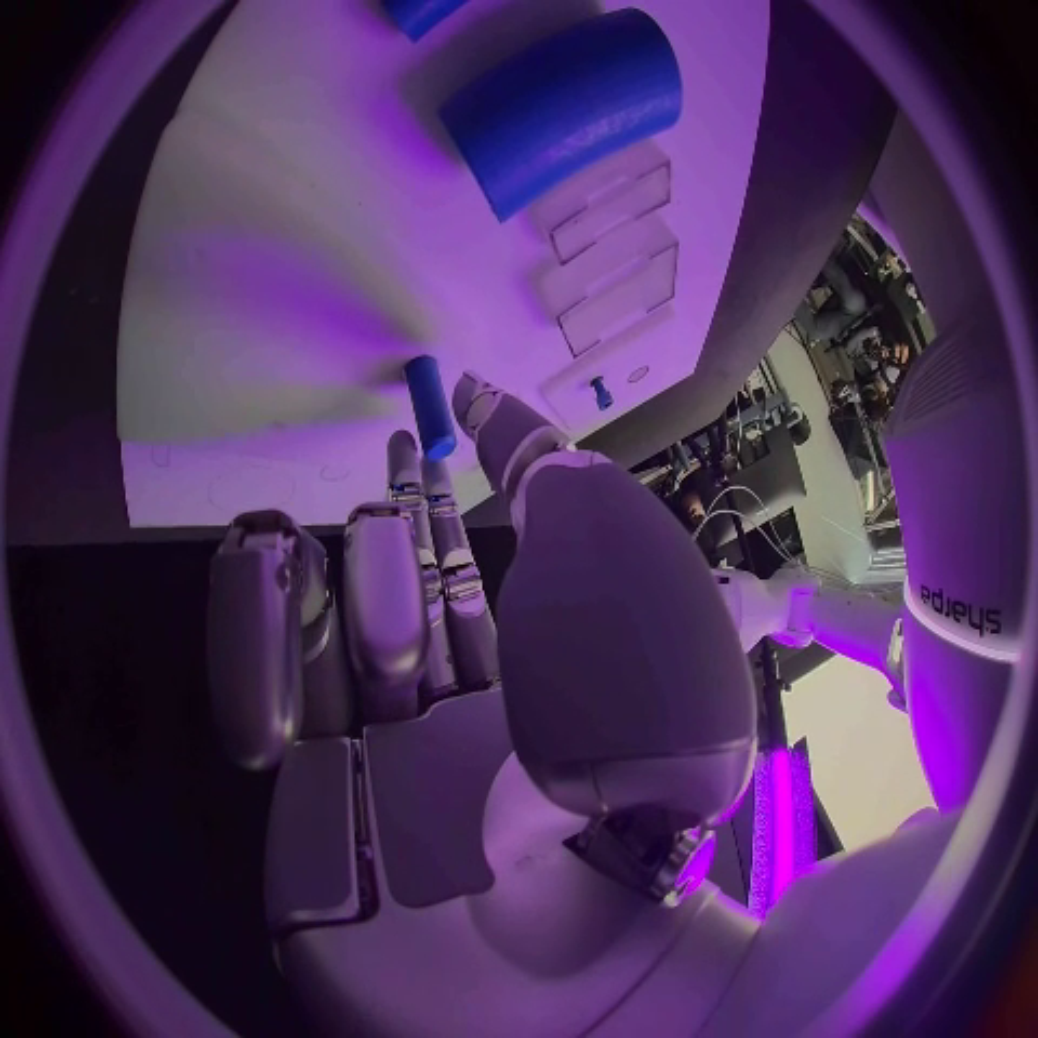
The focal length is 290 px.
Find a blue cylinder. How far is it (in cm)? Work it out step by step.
Pixel: (431, 405)
Edge pixels: (419, 358), (443, 457)
Size in the image = sqrt((443 - 419)^2 + (457 - 358)^2) = 102 px
True size ≈ 4.2 cm
Distance from the camera = focal length * true size / size in the image = 290 * 4.2 / 102 = 11.9 cm
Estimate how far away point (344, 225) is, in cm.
6.7
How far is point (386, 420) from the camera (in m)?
0.17
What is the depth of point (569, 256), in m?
0.10
